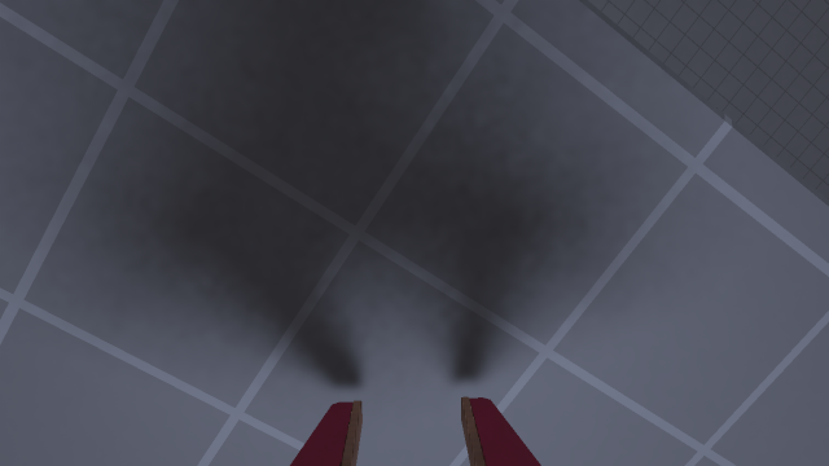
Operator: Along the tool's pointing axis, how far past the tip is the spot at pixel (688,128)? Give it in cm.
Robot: About 1.0 centimetres.
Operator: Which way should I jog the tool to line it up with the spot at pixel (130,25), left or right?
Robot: Going by the photo, left.
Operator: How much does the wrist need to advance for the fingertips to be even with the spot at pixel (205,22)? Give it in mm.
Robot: 6 millimetres along the approach axis.
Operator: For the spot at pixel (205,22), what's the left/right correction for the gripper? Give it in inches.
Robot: Probably 1.7 inches to the left.
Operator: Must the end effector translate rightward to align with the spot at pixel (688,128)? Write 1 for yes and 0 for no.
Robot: 1
